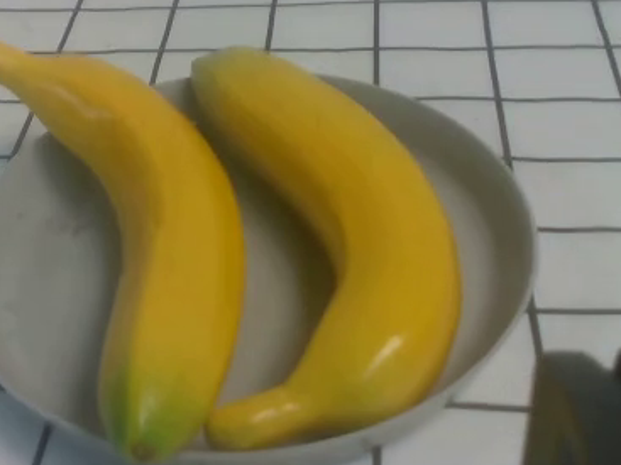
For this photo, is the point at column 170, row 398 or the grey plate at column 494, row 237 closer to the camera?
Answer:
point at column 170, row 398
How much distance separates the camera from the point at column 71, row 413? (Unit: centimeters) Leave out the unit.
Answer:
31.8
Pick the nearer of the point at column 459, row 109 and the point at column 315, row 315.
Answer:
point at column 315, row 315
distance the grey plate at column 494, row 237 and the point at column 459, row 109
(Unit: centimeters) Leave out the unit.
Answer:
10.2
